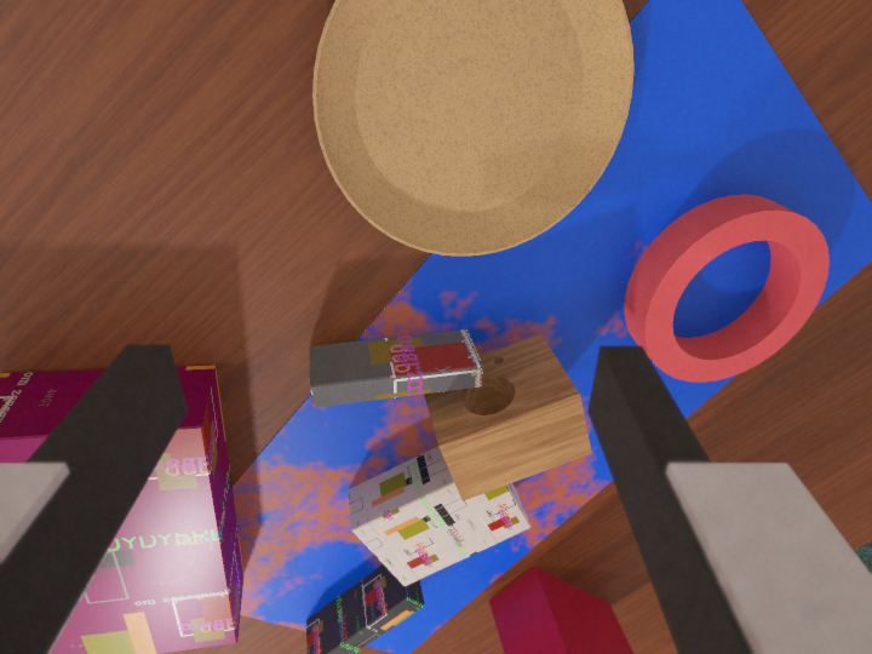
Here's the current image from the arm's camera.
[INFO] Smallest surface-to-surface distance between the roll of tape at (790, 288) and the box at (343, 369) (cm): 9 cm
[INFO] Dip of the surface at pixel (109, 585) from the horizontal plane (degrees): 0°
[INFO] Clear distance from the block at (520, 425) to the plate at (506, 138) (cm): 7 cm
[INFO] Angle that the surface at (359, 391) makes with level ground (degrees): 0°
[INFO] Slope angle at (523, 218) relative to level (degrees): 35°
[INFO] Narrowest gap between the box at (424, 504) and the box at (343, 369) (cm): 6 cm
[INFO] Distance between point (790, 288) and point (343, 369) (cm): 26 cm
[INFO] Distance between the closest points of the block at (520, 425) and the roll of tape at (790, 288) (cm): 5 cm
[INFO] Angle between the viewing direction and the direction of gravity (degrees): 34°
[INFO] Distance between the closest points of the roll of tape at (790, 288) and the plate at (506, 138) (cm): 6 cm
